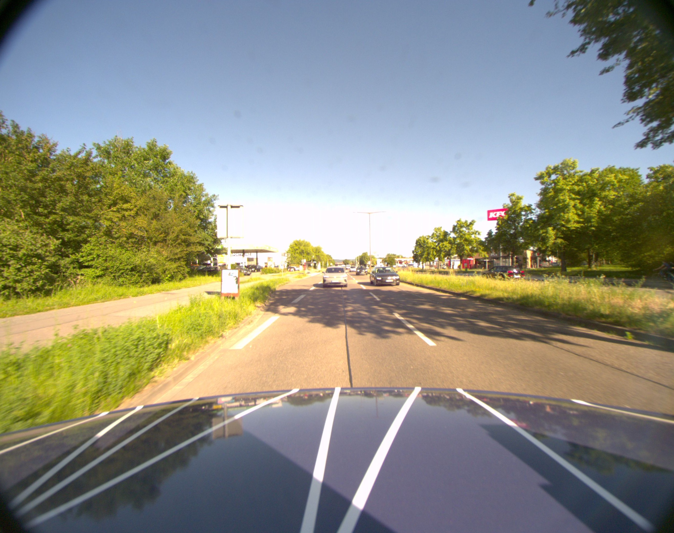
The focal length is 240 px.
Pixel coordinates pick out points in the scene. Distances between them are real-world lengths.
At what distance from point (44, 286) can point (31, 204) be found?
4.09 meters

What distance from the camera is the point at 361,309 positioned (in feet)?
30.2

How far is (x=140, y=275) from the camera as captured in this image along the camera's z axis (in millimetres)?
13938

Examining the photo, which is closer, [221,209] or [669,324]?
[669,324]

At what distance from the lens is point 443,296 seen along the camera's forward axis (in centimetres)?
1189

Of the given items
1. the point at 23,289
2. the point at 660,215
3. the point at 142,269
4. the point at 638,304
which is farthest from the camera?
the point at 660,215

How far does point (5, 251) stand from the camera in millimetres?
7882

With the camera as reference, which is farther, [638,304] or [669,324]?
[638,304]

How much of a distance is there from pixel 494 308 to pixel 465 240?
46.9 meters

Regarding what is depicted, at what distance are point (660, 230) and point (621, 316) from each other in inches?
906

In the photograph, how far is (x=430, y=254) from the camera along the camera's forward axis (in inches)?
2465

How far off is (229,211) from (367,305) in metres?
6.53

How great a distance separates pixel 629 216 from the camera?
2409 centimetres

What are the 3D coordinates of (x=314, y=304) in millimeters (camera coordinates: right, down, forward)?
(-1033, 1569, 10388)

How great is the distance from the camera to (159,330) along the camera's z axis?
16.7 feet

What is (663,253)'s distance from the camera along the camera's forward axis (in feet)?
79.5

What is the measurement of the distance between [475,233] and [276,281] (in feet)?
148

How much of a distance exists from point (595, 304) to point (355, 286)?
13.9m

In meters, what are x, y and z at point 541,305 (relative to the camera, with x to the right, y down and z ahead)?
(6.06, 1.07, 7.06)

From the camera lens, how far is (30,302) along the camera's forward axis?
8002mm

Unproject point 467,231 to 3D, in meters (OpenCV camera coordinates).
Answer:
(28.64, -8.26, 52.55)

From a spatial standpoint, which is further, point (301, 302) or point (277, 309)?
point (301, 302)

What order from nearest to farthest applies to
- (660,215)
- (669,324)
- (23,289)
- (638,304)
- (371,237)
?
(669,324) → (638,304) → (23,289) → (660,215) → (371,237)
